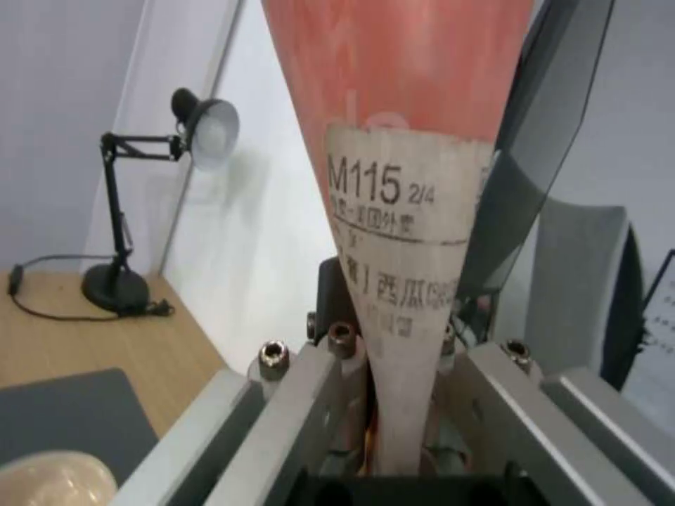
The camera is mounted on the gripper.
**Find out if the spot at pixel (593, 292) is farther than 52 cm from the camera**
yes

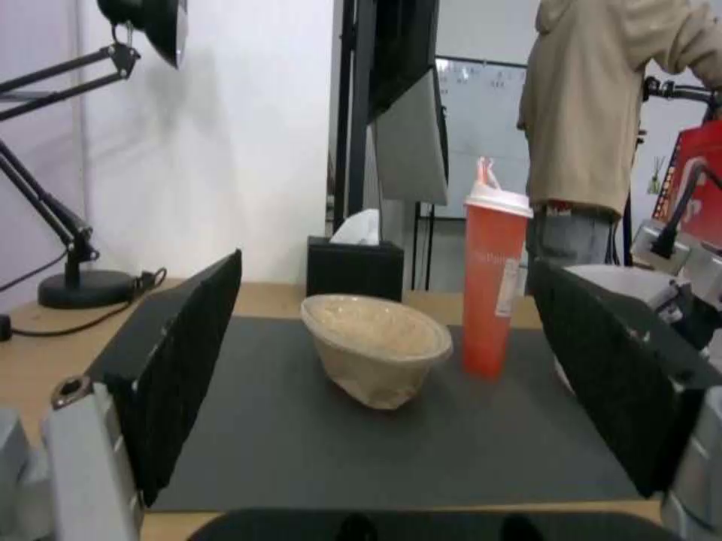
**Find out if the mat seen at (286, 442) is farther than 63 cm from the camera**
no

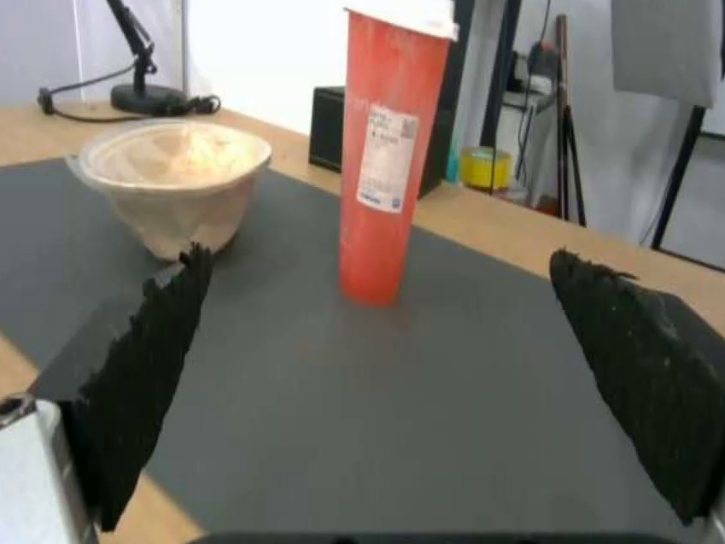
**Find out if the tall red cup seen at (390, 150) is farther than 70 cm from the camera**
no

